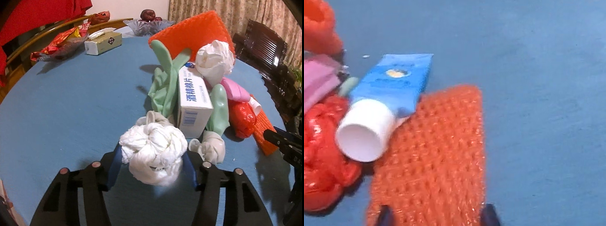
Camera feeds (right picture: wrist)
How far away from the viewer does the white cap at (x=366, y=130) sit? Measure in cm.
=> 13.2 cm.
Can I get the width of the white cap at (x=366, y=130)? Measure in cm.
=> 2.7 cm.
